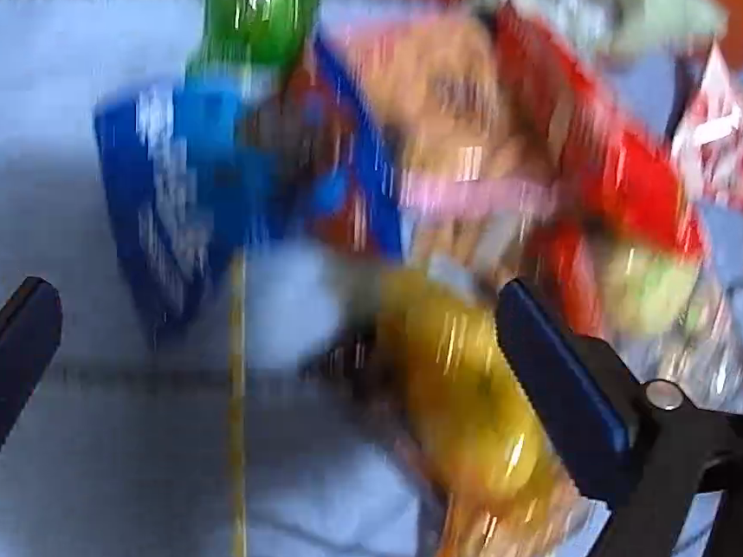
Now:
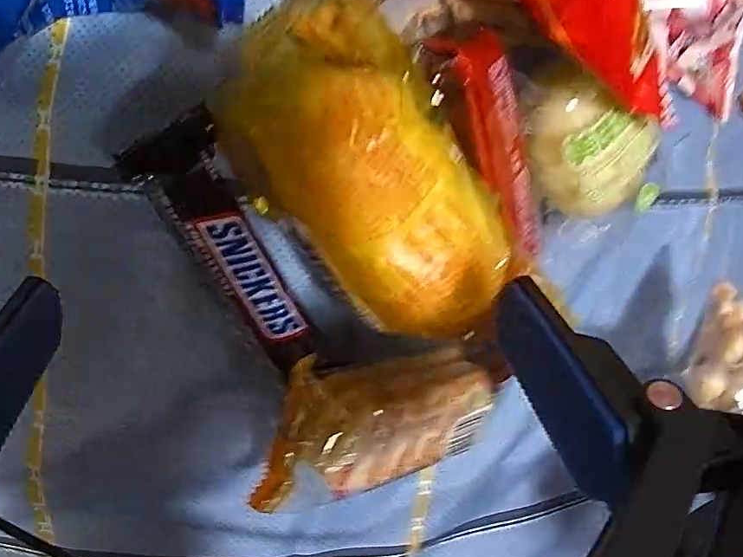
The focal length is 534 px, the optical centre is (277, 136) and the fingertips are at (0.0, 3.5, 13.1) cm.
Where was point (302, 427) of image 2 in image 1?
[462, 535]
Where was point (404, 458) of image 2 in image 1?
[537, 546]
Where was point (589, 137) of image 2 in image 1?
[646, 281]
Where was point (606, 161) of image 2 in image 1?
[660, 295]
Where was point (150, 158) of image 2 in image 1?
[325, 364]
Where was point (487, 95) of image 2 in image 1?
[571, 274]
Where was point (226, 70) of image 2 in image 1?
[370, 282]
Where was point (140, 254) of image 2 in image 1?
[318, 433]
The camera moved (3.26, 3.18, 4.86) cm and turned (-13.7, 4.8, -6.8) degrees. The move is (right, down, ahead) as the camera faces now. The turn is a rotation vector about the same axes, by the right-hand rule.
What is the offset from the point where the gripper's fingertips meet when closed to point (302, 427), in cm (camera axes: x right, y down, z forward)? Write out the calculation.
Match in image 1: (462, 535)
Lens distortion: too large to triangulate
Estimated depth: about 13.7 cm
Right of the camera: about 0.7 cm
Down from the camera: about 8.3 cm
Offset = (right, down, depth) - fingertips = (0.7, 8.3, 13.7) - (0.0, 3.5, 13.1) = (0.7, 4.8, 0.6) cm
Between the fingers? no
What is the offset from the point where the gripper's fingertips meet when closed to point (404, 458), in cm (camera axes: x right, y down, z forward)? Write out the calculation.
Match in image 1: (537, 546)
Lens distortion: too large to triangulate
Estimated depth: about 14.6 cm
Right of the camera: about 4.1 cm
Down from the camera: about 10.4 cm
Offset = (right, down, depth) - fingertips = (4.1, 10.4, 14.6) - (0.0, 3.5, 13.1) = (4.1, 6.9, 1.5) cm
Between the fingers? no
